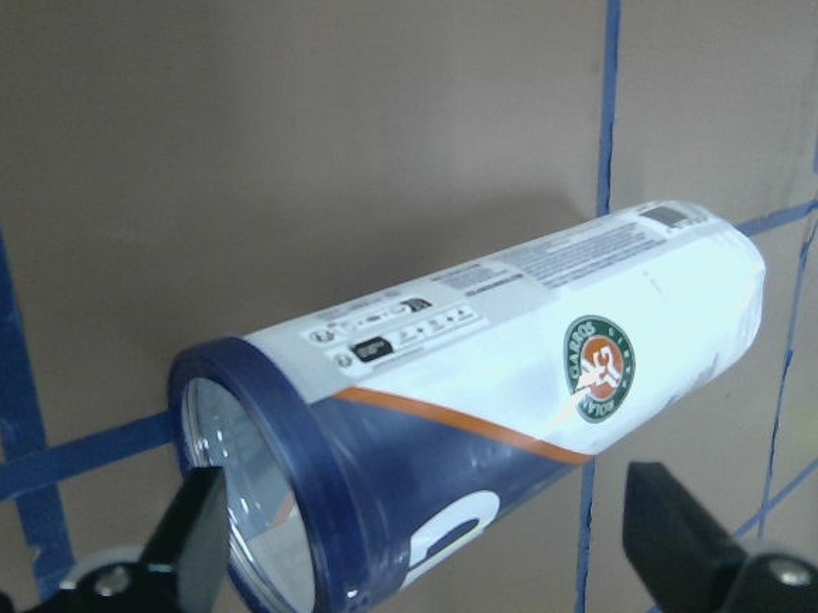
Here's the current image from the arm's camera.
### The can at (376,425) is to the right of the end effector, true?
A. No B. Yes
A

